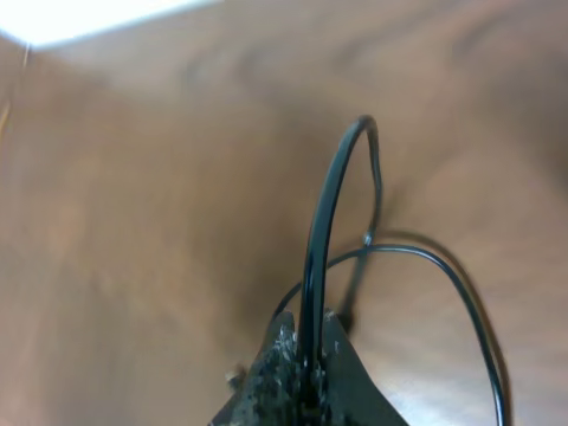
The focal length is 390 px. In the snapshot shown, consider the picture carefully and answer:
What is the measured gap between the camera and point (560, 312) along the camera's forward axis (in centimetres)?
19.2

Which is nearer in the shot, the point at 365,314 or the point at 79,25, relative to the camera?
the point at 365,314

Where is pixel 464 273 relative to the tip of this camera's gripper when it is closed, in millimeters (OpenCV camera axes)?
(104, 2, 128)

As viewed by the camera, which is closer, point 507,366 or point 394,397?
point 507,366

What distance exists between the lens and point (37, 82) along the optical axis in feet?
2.308

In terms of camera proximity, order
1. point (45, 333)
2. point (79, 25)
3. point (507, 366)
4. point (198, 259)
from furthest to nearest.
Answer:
point (79, 25) → point (45, 333) → point (198, 259) → point (507, 366)

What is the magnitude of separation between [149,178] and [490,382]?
36.9cm

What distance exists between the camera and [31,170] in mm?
624

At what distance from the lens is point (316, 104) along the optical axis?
31.7 centimetres

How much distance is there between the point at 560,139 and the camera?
0.689ft

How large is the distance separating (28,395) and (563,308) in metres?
0.555

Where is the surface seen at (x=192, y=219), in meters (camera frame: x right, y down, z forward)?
(-0.088, 0.006, 0.373)

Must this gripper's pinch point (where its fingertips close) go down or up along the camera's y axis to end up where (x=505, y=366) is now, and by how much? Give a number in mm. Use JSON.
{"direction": "down", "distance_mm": 48}

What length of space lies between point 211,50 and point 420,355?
0.364 metres

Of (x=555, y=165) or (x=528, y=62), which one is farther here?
(x=528, y=62)

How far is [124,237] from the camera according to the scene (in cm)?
43.0

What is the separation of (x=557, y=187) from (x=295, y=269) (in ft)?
0.579

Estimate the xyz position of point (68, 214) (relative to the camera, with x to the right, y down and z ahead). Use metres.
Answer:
(-0.286, 0.002, 0.517)

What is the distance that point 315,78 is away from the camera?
32.5 cm

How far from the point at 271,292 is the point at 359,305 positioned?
0.243ft

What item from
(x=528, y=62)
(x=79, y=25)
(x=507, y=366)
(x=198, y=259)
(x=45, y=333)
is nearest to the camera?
(x=507, y=366)

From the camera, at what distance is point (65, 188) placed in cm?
53.9

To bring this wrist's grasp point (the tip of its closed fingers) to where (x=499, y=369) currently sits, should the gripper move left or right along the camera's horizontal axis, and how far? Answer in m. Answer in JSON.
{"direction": "right", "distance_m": 0.113}

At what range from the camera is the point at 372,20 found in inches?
12.01

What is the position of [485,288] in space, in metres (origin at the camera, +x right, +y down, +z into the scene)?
(0.115, 0.043, 0.215)

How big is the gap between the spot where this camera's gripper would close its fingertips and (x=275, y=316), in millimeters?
203

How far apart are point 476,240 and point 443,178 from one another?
4.5 centimetres
